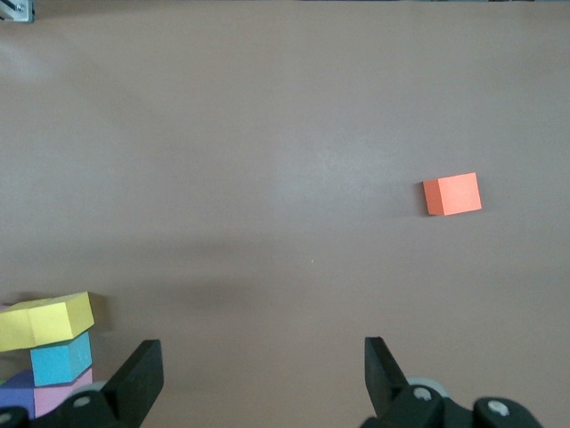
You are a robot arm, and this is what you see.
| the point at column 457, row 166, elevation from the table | 0.0 cm. |
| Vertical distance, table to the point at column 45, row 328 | 6.5 cm. |
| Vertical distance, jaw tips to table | 43.4 cm. |
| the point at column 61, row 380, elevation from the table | 6.5 cm. |
